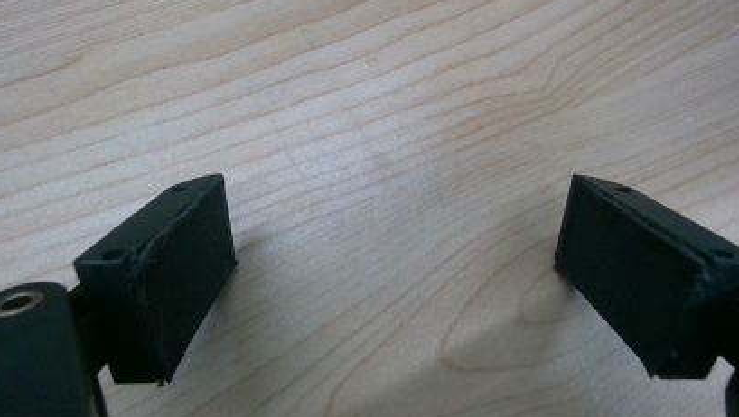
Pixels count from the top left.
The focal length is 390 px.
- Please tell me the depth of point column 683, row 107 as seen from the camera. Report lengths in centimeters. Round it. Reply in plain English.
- Measured from the camera, point column 683, row 107 is 12 cm away.
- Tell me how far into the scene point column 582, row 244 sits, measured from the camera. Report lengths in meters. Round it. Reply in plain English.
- The distance between the lens and point column 582, row 244 is 0.08 m.
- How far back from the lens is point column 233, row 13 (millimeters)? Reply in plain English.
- The camera is separated from point column 233, row 13 by 133 mm.
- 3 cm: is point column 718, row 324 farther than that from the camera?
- Yes.
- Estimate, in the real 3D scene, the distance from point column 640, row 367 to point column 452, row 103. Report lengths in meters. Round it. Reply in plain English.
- A straight line from point column 640, row 367 to point column 452, row 103 would be 0.08 m long.
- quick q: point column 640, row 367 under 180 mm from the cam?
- Yes.
